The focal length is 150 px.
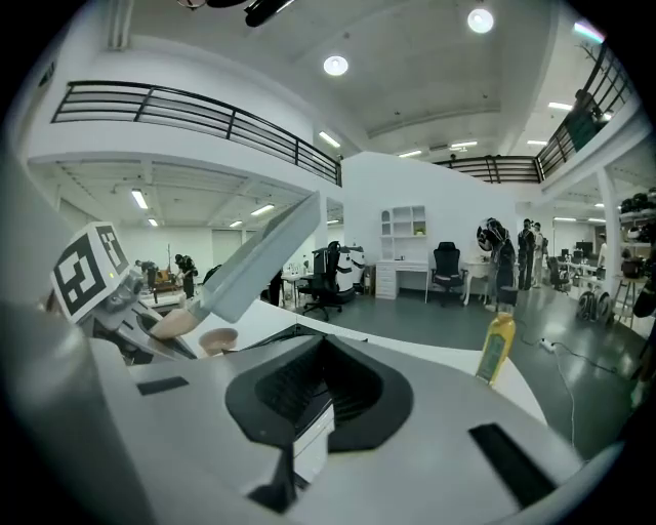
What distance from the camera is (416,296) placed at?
2894 mm

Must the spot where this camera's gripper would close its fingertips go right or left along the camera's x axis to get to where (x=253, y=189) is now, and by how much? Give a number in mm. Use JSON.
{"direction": "left", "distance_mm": 1749}

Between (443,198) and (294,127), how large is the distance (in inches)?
151.52

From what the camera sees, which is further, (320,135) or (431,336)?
(320,135)

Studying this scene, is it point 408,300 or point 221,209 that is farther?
point 221,209

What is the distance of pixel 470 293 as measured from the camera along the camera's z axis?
2.43 m

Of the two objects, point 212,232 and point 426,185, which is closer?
point 426,185

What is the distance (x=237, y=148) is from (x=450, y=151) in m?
8.10

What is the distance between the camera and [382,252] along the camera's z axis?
3344 mm

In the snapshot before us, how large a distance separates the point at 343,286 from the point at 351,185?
8.552ft

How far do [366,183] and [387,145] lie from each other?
175.59 inches

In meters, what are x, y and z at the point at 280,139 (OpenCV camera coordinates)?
(-1.055, -2.661, 2.822)

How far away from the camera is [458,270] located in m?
2.49

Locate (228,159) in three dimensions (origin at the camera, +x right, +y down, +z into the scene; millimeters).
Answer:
(-1621, -1636, 1979)

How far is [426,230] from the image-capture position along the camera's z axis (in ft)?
9.05

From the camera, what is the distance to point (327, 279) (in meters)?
2.21

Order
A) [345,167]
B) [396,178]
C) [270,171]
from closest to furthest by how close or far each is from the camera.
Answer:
[270,171] < [396,178] < [345,167]

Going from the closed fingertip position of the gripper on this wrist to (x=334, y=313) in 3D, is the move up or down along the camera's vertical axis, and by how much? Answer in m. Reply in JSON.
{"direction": "down", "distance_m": 0.817}

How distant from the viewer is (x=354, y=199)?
146.29 inches

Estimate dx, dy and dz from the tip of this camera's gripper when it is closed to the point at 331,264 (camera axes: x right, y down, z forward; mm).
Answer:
(57, 1, 2118)

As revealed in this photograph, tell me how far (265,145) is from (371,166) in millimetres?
2450

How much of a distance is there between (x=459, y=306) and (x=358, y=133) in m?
6.37

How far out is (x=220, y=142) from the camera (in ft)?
6.00

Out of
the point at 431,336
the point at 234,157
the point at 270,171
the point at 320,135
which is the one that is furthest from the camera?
the point at 320,135

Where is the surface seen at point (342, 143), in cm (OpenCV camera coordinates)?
(59.7, -475.5, 535.9)

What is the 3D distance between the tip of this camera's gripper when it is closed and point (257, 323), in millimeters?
580

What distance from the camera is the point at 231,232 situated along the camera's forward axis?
580.0cm
